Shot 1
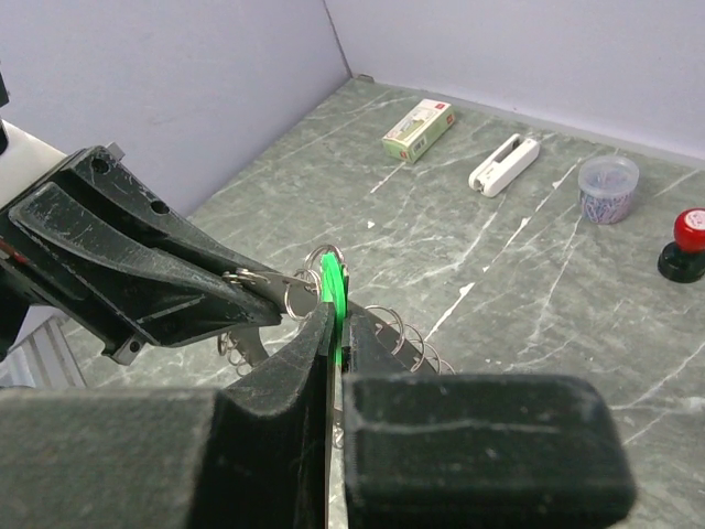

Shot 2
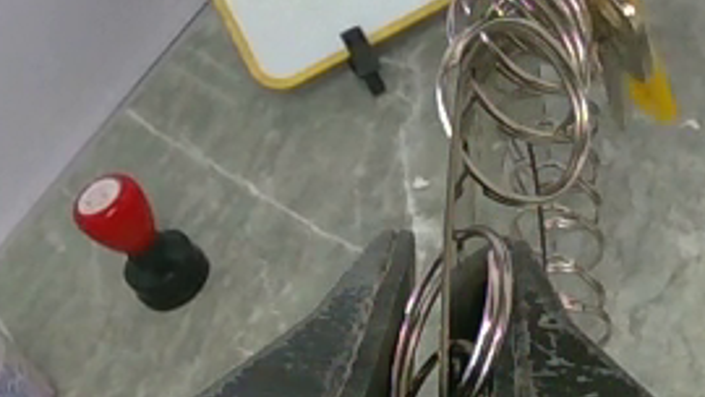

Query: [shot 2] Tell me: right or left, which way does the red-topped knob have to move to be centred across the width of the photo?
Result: Right.
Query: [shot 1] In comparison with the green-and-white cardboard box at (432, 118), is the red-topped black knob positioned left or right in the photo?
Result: Right.
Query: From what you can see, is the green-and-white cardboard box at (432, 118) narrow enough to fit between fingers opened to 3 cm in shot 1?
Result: No.
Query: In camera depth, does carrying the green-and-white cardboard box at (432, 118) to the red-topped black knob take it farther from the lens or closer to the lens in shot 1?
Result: Closer.
